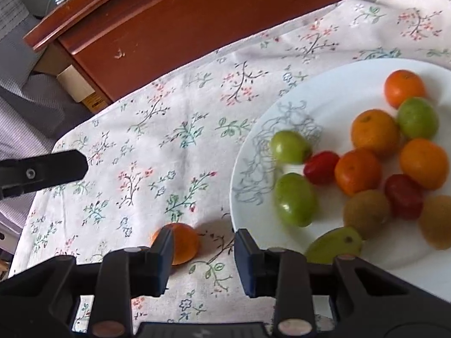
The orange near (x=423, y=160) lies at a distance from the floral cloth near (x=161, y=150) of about 24 centimeters.
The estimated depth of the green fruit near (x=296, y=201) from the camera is 18 centimeters.
